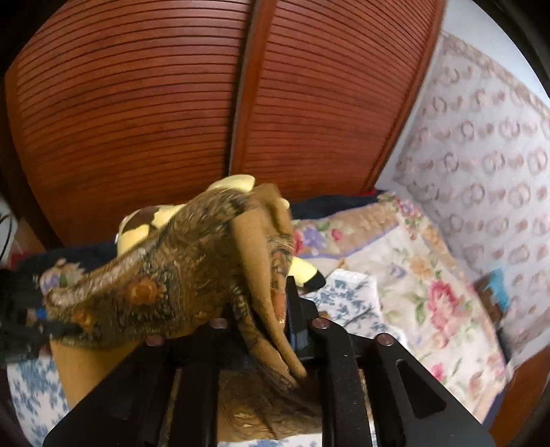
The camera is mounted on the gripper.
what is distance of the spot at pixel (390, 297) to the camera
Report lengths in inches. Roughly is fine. approximately 24 in
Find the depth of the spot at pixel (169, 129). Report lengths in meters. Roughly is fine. approximately 0.47 m
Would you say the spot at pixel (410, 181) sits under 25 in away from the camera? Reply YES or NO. NO
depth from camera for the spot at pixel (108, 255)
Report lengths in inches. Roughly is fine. approximately 20 in
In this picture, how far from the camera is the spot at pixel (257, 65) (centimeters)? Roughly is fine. approximately 40 cm
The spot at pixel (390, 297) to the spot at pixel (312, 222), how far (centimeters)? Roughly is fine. approximately 38 cm
